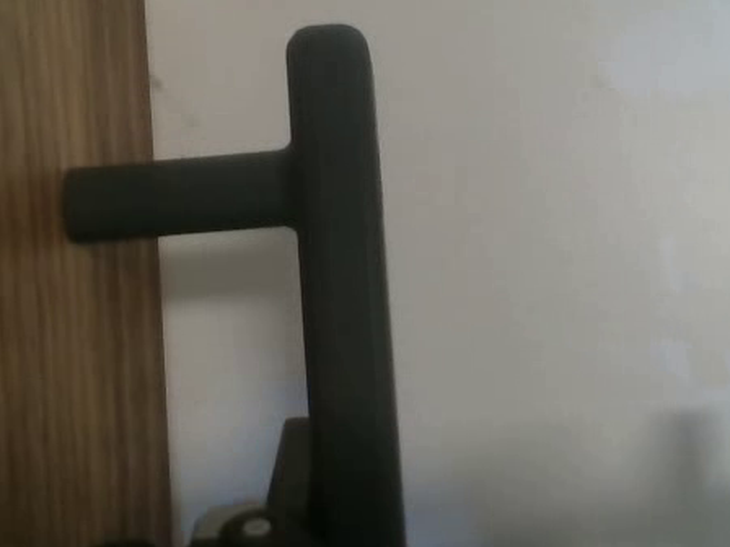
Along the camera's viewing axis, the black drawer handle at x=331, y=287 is 15.0 centimeters out.
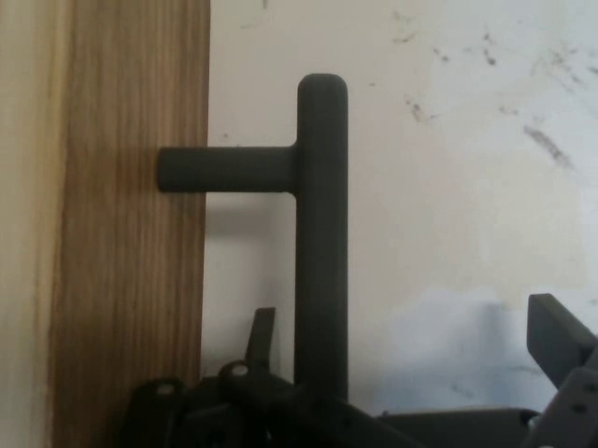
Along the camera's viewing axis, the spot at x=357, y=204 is 22.9 centimeters out.
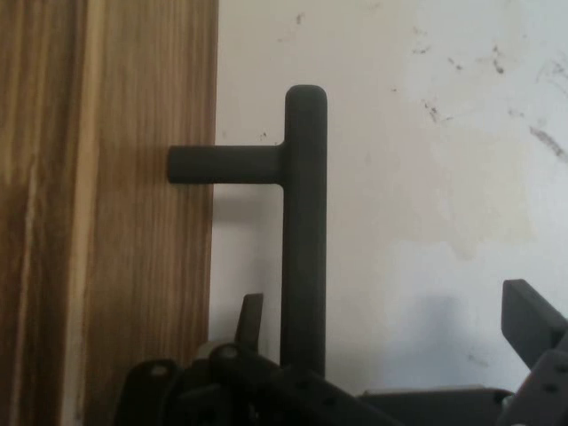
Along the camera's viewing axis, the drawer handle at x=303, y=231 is 17.7 centimeters out.
